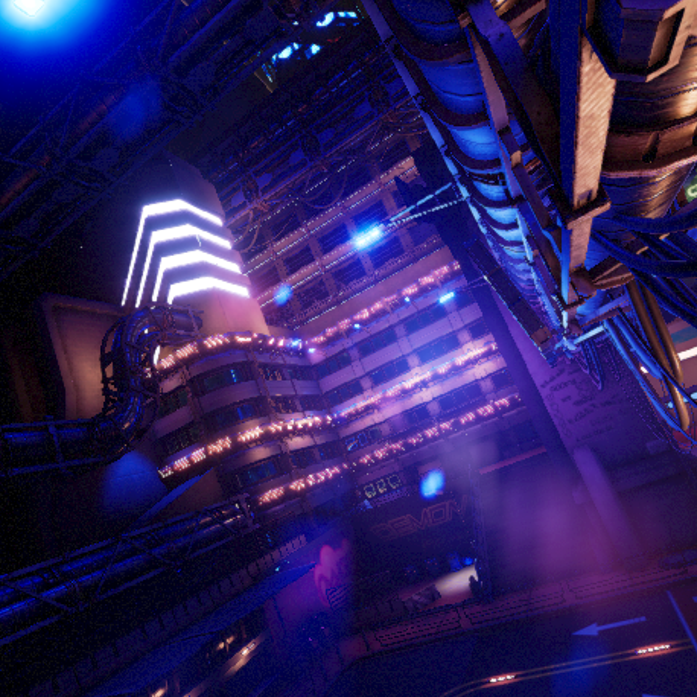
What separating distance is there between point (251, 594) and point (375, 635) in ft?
25.3

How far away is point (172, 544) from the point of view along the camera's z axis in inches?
880

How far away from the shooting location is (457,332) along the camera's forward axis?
140 feet

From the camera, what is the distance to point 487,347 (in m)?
40.6

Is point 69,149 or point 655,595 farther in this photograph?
point 655,595

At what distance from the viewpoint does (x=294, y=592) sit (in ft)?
98.9

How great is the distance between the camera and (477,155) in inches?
339

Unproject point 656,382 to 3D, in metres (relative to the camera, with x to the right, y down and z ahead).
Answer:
(31.58, 3.63, 49.88)

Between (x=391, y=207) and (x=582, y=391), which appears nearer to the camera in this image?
(x=582, y=391)

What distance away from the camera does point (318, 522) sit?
3784cm

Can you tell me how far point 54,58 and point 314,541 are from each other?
61685mm

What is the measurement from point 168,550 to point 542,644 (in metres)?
17.0

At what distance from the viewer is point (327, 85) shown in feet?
165

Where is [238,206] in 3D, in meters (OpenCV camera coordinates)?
(-12.28, -15.67, 55.16)

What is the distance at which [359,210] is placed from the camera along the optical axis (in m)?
55.7

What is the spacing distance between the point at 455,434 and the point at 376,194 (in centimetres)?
2785

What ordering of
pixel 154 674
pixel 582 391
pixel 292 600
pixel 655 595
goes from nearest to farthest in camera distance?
pixel 154 674 → pixel 655 595 → pixel 582 391 → pixel 292 600

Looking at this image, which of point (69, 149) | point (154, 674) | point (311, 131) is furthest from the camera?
point (311, 131)

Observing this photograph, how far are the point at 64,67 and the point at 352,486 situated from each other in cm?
5902

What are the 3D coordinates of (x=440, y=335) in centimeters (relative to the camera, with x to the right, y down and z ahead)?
(809, -103, 4294)

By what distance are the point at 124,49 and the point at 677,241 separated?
18633 mm

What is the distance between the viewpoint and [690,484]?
23742mm

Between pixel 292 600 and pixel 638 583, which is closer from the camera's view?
pixel 638 583
